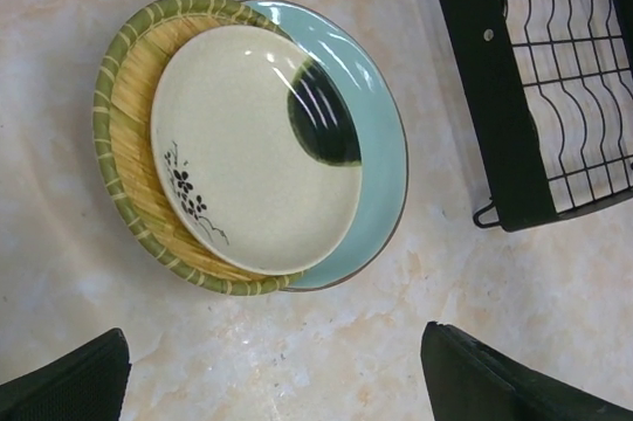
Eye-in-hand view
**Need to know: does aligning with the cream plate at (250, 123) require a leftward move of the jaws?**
Yes.

